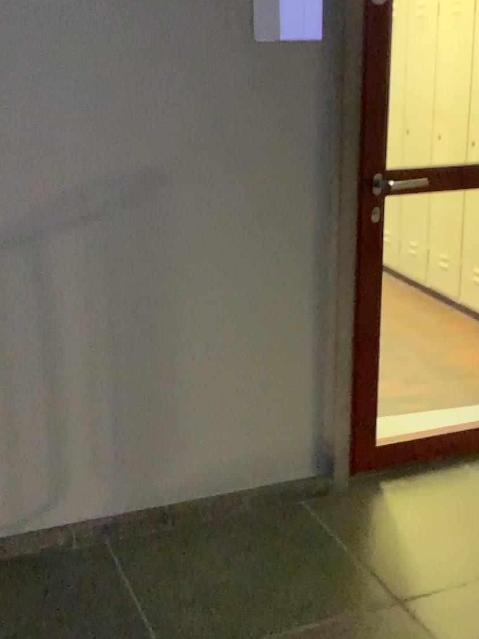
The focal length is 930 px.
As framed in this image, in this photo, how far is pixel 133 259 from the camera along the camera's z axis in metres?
2.74

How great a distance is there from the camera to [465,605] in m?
2.52

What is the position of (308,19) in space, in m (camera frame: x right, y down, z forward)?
(0.20, -0.88, 2.73)

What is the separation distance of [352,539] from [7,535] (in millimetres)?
1068

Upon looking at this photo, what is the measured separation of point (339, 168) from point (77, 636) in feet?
5.11

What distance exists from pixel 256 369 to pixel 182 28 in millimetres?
1067

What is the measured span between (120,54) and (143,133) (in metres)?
0.22

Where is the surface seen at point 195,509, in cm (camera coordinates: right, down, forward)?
(-15, 63, 306)

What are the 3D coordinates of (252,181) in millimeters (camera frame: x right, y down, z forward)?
(38, -418, 2811)

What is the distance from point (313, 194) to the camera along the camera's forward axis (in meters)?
2.91

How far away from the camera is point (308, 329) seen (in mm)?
3028

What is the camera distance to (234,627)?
2.47m

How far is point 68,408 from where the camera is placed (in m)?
2.80

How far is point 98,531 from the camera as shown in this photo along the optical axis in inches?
116

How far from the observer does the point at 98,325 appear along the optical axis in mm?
2763

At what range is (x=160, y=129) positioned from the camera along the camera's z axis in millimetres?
2667
